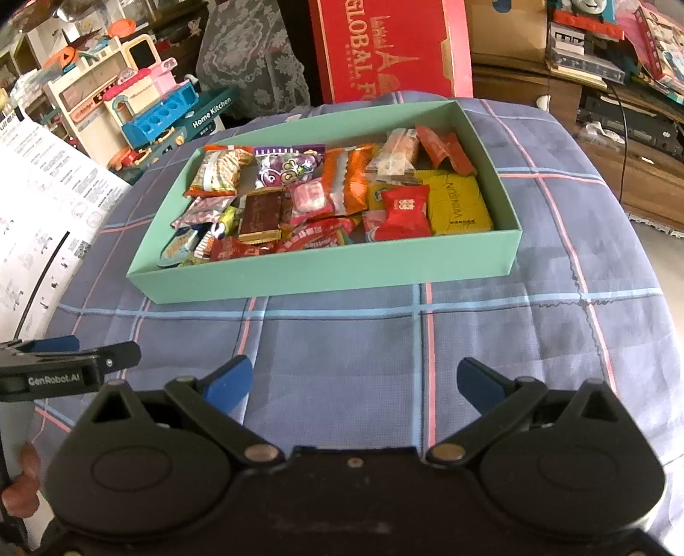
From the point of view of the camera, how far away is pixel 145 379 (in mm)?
268

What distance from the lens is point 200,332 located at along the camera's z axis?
0.288 m

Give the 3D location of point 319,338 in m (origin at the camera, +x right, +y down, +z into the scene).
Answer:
(-0.028, 0.046, 0.262)

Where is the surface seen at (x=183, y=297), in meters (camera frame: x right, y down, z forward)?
(-0.182, 0.016, 0.305)

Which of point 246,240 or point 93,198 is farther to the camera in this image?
point 93,198

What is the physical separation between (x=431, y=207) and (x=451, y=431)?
19.7 cm

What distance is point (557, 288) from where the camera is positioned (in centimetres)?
24.0

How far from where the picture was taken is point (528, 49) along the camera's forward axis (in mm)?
516

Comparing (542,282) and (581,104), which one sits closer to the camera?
(542,282)

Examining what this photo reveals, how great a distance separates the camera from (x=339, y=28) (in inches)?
20.80

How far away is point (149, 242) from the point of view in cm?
31.5

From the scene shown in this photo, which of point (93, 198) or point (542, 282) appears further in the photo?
point (93, 198)

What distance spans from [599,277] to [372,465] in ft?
0.981

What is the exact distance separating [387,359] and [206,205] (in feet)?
0.935

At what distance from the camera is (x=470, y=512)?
39mm

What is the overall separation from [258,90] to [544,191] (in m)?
1.042

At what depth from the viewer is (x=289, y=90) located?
36.09 inches

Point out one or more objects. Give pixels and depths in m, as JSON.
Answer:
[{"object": "purple bag", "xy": [289, 165], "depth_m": 0.355}, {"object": "orange pack", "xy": [353, 175], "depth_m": 0.317}, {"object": "red pouch", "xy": [404, 212], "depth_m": 0.275}, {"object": "shallow green box", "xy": [325, 274], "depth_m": 0.265}, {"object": "big red carton", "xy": [389, 47], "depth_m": 0.537}, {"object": "yellow packet", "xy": [458, 203], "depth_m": 0.285}]
